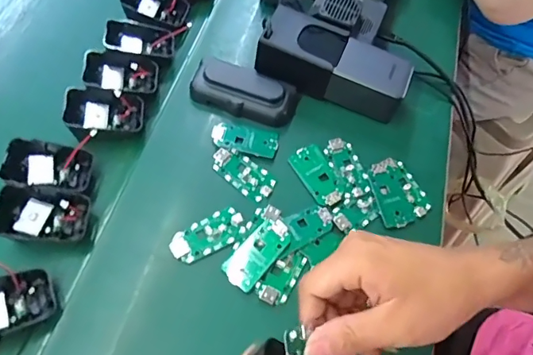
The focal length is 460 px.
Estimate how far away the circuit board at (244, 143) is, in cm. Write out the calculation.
Opposite edges: (211, 133), (278, 145)
Actual size ≈ 6.8 cm
Apparent size = √((278 − 211)² + (145 − 133)²) = 68 px
Distance from the camera = focal length × actual size ÷ apparent size = 460 × 6.8 ÷ 68 = 46.0 cm
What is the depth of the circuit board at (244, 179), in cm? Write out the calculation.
Opposite edges: (213, 154), (271, 194)
Actual size ≈ 6.7 cm
Apparent size = √((271 − 213)² + (194 − 154)²) = 70 px
Distance from the camera = focal length × actual size ÷ apparent size = 460 × 6.7 ÷ 70 = 44.0 cm
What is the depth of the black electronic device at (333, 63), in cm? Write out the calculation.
Opposite edges: (262, 32), (405, 97)
Actual size ≈ 16.4 cm
Apparent size = √((405 − 262)² + (97 − 32)²) = 157 px
Distance from the camera = focal length × actual size ÷ apparent size = 460 × 16.4 ÷ 157 = 48.1 cm
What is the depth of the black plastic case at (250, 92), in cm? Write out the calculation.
Opposite edges: (194, 74), (295, 110)
Actual size ≈ 11.0 cm
Apparent size = √((295 − 194)² + (110 − 74)²) = 107 px
Distance from the camera = focal length × actual size ÷ apparent size = 460 × 11.0 ÷ 107 = 47.3 cm
